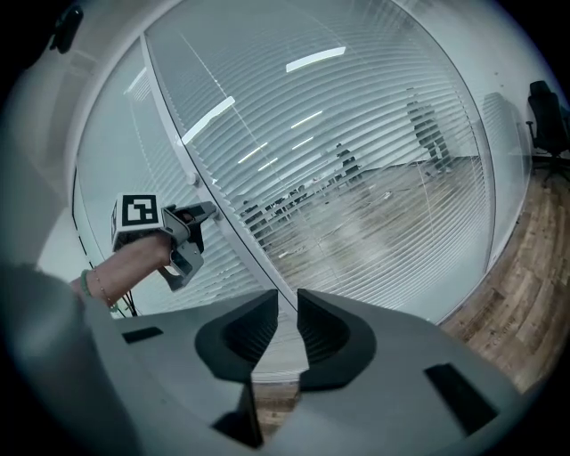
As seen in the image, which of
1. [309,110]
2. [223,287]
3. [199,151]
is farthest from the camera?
[223,287]

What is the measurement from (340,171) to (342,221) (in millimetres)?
119

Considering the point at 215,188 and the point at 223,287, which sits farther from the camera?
the point at 223,287

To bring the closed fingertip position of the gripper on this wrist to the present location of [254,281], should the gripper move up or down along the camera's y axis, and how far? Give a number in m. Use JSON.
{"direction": "down", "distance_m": 0.117}

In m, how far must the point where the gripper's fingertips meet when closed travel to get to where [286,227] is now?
0.228

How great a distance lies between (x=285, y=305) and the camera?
365 millimetres

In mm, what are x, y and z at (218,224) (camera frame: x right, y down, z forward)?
(-163, -3, 307)

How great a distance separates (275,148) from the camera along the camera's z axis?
280mm

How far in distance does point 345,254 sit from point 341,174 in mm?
204

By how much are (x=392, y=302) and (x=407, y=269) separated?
0.146 meters

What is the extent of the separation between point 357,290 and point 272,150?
46.0 cm

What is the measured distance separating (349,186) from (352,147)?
0.092 metres

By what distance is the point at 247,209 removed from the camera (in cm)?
32.3

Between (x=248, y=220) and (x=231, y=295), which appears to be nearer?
(x=248, y=220)

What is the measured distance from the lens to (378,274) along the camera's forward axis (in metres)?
0.348

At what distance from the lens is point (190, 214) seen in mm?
211

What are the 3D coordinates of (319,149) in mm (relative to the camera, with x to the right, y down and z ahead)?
(75, -173, 274)

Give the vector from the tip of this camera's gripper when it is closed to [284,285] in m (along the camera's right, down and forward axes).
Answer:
(0.004, 0.120, 0.266)

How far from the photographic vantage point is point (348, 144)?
0.867 ft

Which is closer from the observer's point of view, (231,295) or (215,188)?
(215,188)

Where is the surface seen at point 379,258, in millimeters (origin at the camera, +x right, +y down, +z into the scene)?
(270, 94, 334)

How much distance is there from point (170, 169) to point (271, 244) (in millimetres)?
374

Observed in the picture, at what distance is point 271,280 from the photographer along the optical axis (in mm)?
345

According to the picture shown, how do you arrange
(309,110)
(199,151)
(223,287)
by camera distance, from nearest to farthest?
(309,110) → (199,151) → (223,287)

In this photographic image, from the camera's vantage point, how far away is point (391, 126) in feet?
0.775

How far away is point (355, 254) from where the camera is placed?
1.101ft

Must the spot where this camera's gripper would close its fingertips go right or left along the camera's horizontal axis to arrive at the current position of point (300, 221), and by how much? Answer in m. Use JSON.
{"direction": "right", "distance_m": 0.043}
